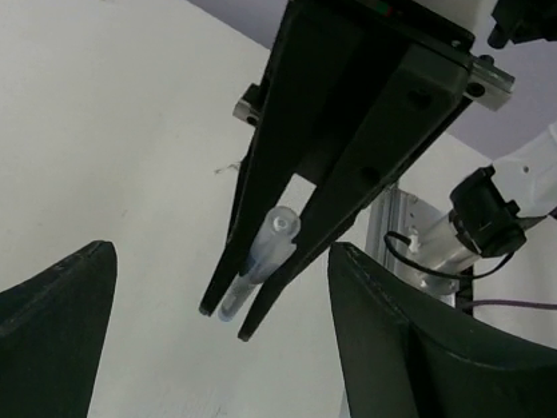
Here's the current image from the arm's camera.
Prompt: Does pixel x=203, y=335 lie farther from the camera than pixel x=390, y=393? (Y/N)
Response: Y

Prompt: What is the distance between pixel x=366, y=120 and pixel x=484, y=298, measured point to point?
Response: 24.0 inches

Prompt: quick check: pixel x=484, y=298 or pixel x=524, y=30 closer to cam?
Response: pixel x=524, y=30

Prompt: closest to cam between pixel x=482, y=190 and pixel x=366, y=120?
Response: pixel x=366, y=120

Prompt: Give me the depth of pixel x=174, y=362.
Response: 17.9 inches

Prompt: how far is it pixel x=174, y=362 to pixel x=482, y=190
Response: 14.3 inches

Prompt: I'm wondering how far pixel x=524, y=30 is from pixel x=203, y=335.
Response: 14.1 inches

